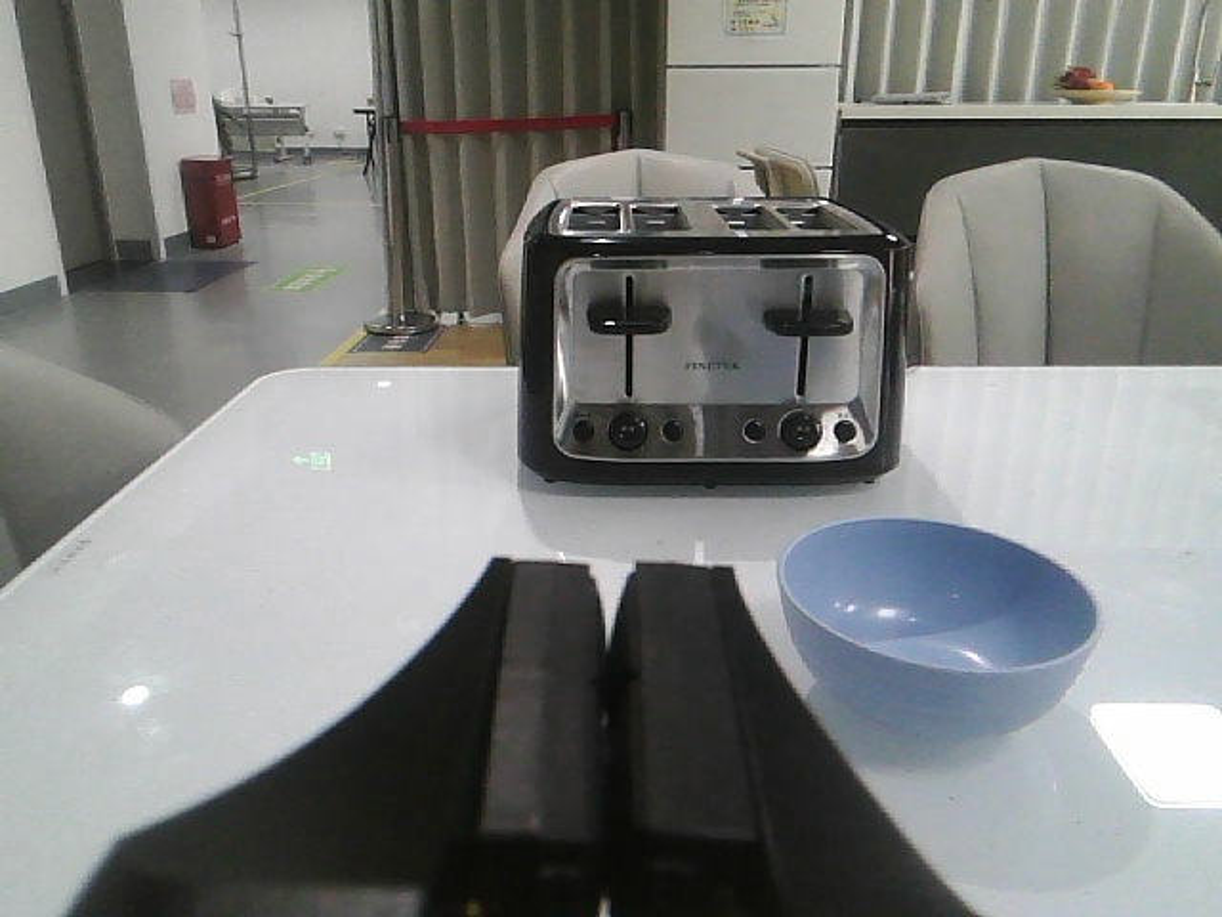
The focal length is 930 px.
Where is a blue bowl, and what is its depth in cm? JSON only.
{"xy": [940, 629], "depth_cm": 46.3}
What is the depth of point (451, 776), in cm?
7.2
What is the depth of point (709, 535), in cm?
58.7
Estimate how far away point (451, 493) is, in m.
0.652
